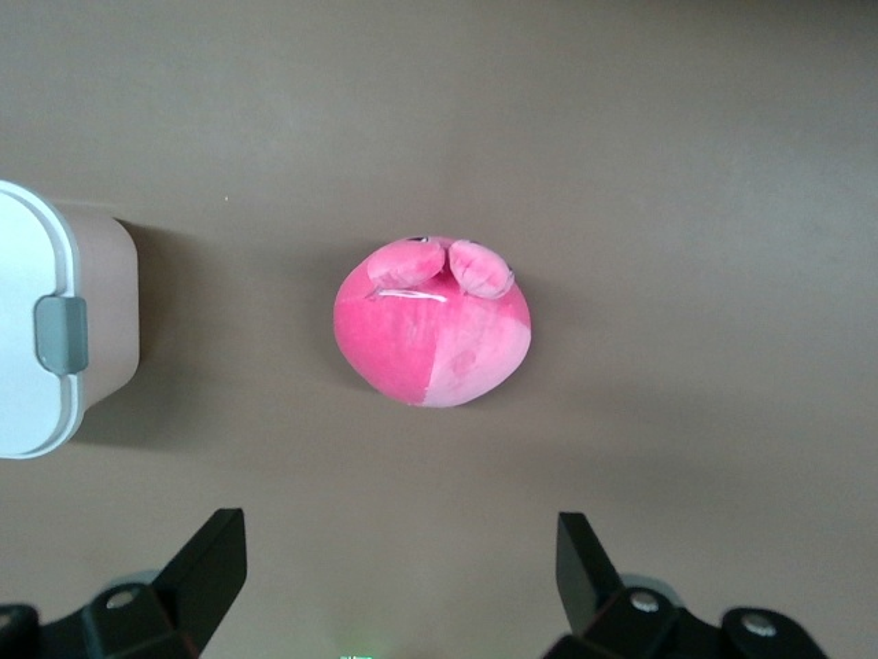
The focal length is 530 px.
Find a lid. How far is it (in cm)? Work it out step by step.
Location: (44, 328)
Edges: (43, 202), (43, 453)
Apparent span = 453 - 202 = 251 px
Physical span: about 22.3 cm
Depth = focal length * physical span / apparent span = 530 * 22.3 / 251 = 47.1 cm
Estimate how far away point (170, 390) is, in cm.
60.7
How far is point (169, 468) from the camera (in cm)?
62.5
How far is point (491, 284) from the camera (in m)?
0.403
